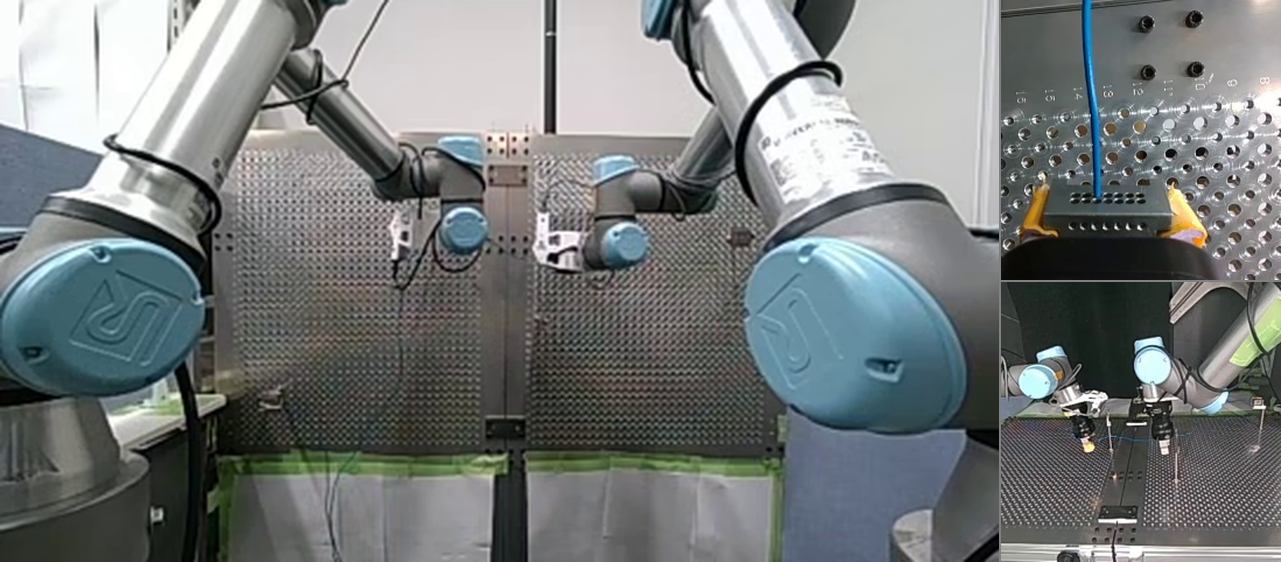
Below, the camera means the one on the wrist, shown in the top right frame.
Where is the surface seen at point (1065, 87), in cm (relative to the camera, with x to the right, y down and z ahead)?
(-5.1, -3.6, 23.4)

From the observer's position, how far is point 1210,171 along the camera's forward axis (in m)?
0.243

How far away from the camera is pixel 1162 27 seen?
23.0cm

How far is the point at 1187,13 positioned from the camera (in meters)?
0.229

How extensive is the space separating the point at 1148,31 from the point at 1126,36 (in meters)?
0.014

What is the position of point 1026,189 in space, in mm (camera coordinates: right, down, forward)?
(-82, 35, 243)

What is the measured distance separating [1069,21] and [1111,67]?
0.040 metres

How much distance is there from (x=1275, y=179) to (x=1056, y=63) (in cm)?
16.5

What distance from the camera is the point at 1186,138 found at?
24.0 cm

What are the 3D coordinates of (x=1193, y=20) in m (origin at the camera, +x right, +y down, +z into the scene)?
(0.033, -0.076, 0.230)

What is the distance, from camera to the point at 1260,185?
0.244 metres

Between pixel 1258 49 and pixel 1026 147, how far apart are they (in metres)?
0.165

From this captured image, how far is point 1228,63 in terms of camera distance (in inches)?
9.20

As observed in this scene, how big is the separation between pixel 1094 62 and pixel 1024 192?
4.09 inches

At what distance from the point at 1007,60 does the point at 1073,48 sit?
0.151ft

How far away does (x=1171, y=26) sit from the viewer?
230 mm

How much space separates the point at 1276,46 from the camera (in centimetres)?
23.3

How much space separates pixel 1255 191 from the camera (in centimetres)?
24.5
